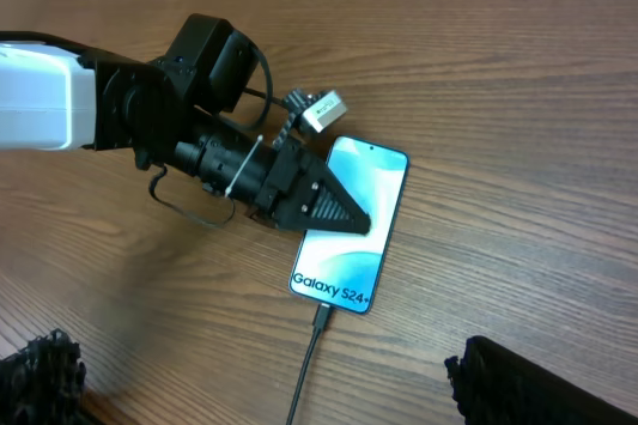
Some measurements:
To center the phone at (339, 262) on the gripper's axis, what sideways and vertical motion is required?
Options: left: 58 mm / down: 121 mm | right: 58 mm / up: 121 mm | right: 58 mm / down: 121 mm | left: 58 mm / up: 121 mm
right: 58 mm / down: 121 mm
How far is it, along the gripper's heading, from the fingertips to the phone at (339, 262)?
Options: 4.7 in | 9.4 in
9.4 in
